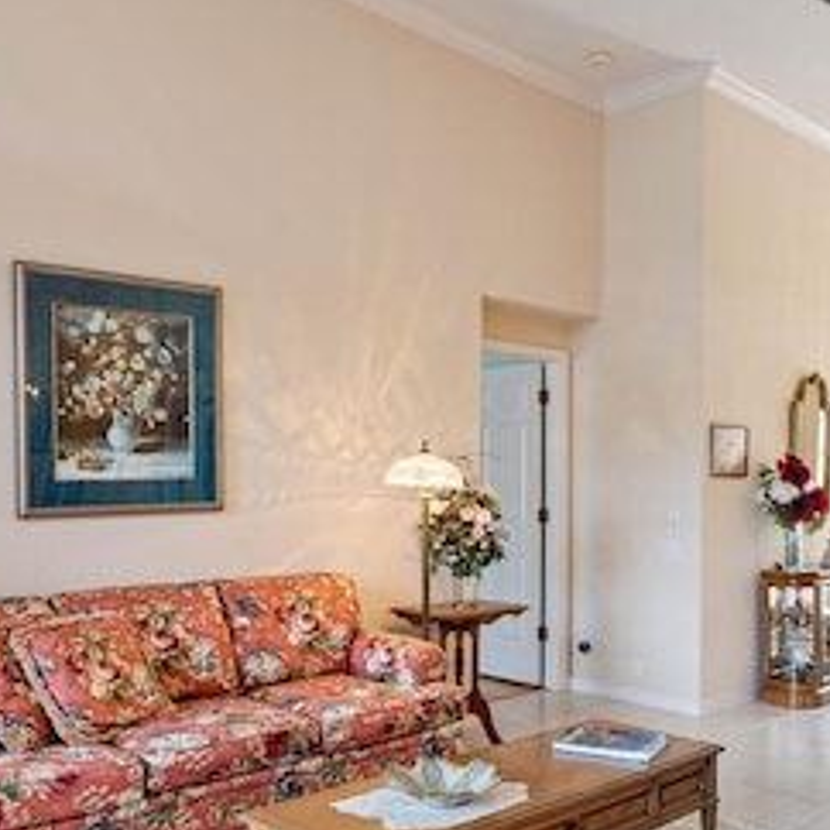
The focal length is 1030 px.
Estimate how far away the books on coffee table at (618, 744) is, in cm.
347.3
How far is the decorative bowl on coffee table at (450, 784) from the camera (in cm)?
287.6
